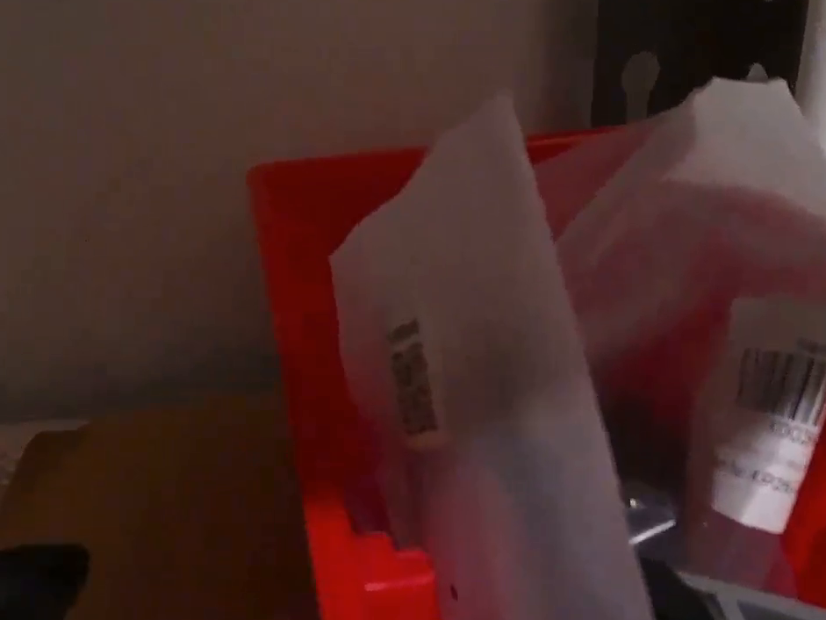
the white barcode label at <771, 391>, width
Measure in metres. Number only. 0.016
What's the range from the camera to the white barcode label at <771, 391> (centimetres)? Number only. 11.4
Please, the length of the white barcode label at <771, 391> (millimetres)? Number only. 32
